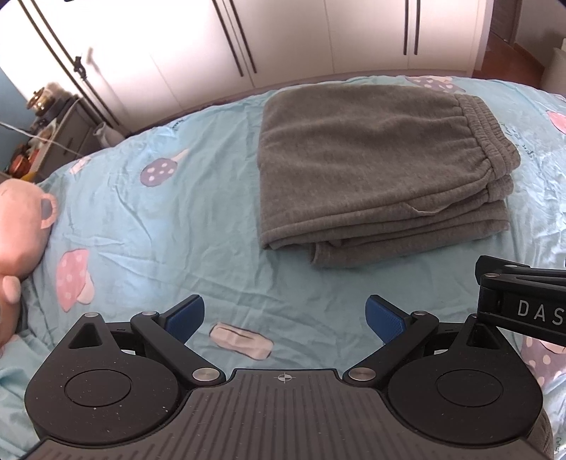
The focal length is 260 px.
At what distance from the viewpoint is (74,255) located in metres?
0.407

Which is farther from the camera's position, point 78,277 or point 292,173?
point 78,277

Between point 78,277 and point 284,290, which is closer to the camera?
point 284,290

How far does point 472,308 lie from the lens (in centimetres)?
24.1

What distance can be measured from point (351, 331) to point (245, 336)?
4.77 inches

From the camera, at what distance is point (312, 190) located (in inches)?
11.64

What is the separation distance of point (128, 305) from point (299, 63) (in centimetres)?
119.5

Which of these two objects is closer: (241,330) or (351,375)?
(351,375)

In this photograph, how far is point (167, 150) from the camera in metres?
0.478

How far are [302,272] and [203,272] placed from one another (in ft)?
0.439

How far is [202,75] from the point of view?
106.5 cm

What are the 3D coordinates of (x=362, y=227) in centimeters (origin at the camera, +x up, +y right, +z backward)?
(0.7, 8.1, -26.9)

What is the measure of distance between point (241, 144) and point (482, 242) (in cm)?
39.4

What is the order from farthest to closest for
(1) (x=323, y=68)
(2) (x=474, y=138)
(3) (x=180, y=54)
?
(1) (x=323, y=68)
(3) (x=180, y=54)
(2) (x=474, y=138)

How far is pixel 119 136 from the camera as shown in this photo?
1101 millimetres

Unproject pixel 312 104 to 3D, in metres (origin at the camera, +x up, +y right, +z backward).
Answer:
(0.187, 0.038, -0.347)

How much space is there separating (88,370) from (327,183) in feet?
0.917

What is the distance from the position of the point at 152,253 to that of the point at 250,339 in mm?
209

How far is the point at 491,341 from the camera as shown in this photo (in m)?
0.068

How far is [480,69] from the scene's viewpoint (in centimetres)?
97.6

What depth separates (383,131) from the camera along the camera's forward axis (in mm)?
302

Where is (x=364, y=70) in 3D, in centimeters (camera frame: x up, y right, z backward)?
(81.0, 39.1, -109.2)

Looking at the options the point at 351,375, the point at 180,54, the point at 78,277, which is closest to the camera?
the point at 351,375
